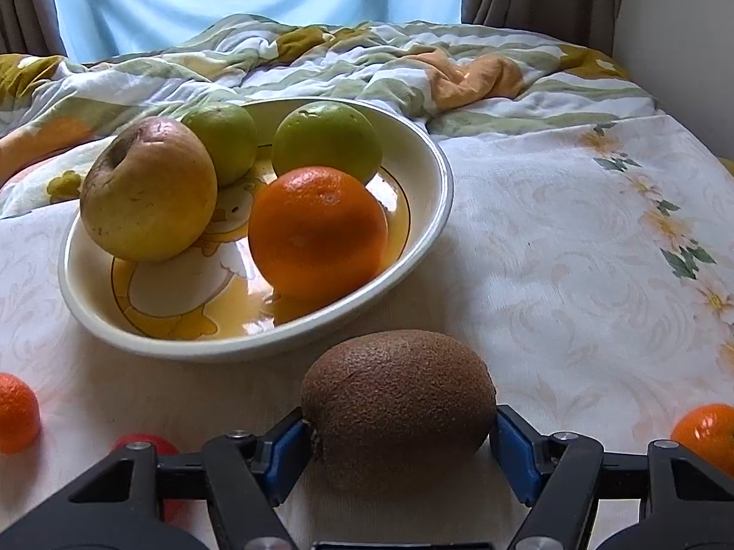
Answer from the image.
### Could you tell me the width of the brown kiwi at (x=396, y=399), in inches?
Approx. 2.0 inches

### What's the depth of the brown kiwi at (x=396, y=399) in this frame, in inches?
Approx. 4.5 inches

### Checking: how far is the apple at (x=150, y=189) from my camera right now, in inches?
Approx. 6.4 inches

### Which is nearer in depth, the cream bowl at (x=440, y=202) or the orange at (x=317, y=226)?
The orange

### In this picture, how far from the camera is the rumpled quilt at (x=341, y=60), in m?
Approx. 0.809 metres

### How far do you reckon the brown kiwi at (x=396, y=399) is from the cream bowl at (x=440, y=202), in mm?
Approx. 99 millimetres

